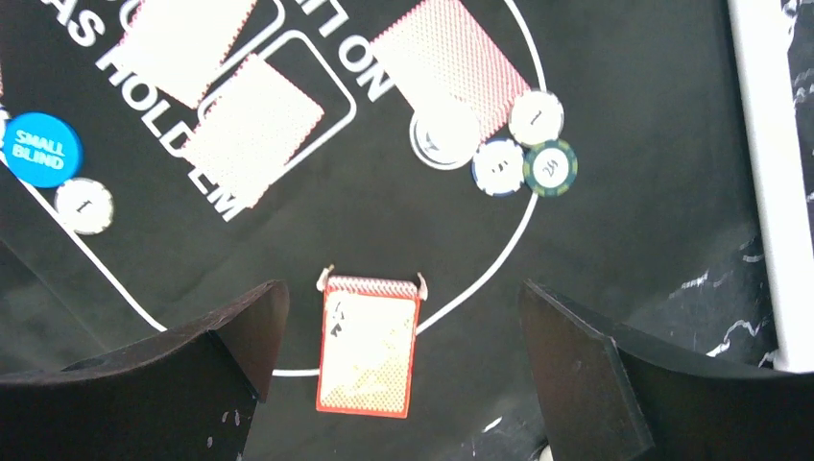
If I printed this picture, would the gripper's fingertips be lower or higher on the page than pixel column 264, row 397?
Higher
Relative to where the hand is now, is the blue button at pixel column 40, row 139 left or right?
Left
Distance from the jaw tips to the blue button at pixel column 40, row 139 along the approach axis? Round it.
15 cm
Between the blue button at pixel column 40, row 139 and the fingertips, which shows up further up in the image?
The blue button at pixel column 40, row 139
